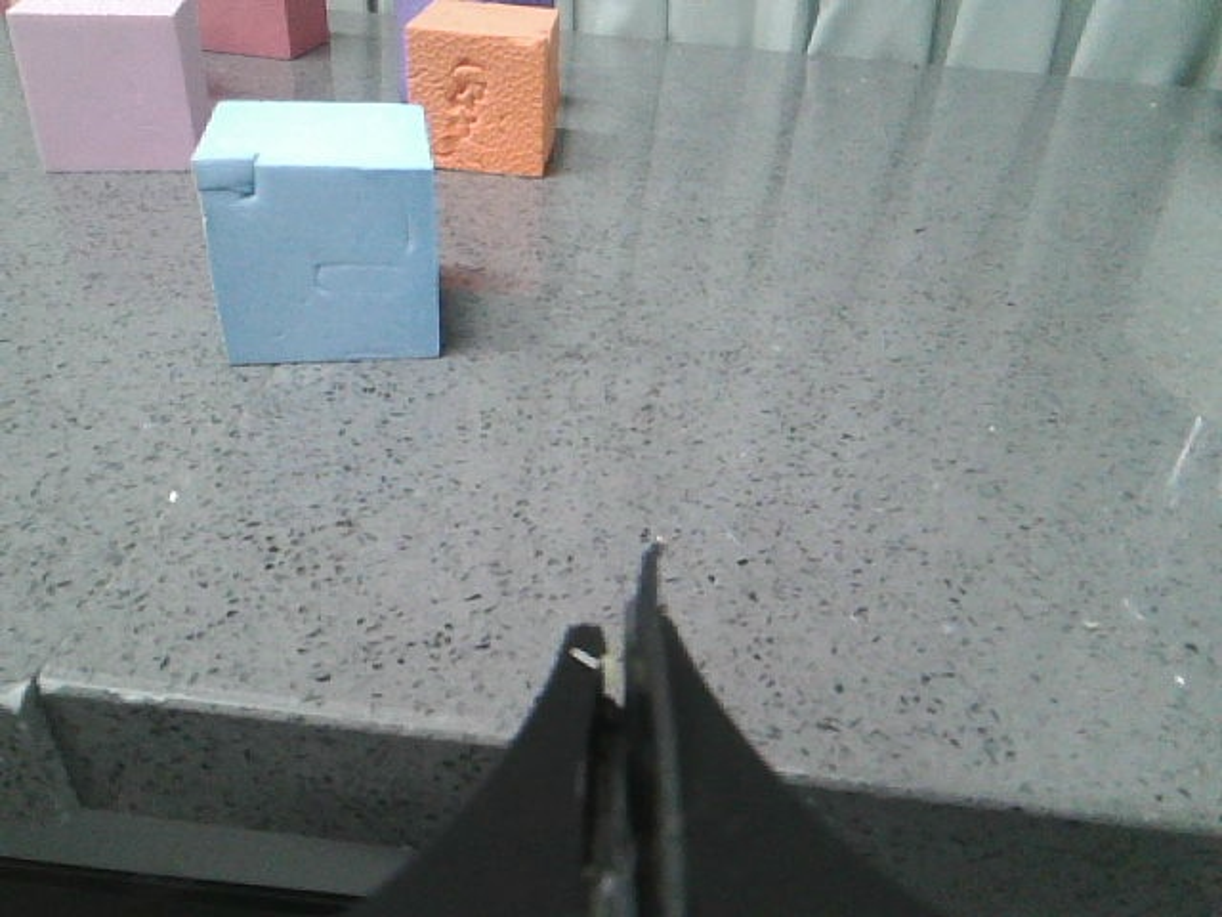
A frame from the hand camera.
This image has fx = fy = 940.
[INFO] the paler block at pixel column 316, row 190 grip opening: 6.0 centimeters.
